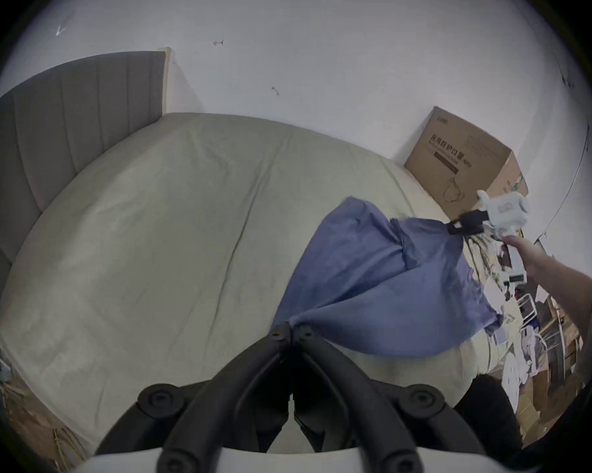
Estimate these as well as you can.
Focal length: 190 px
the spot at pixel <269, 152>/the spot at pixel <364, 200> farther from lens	the spot at pixel <269, 152>
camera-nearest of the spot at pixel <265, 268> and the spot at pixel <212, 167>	the spot at pixel <265, 268>
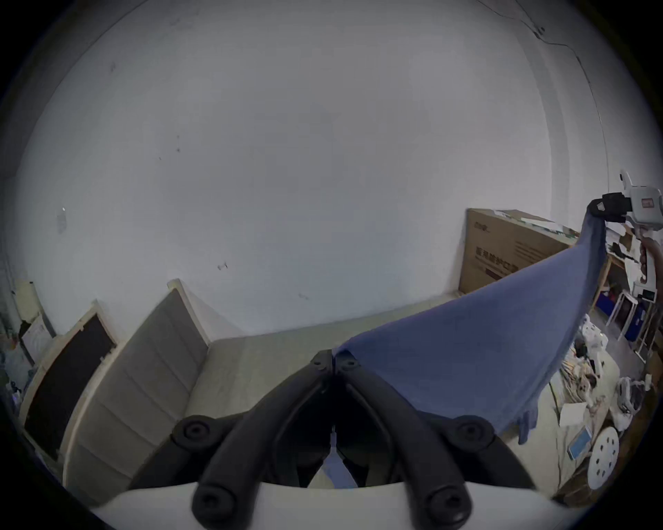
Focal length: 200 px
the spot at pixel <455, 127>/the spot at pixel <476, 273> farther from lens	the spot at pixel <476, 273>
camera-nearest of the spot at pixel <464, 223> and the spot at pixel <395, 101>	the spot at pixel <395, 101>
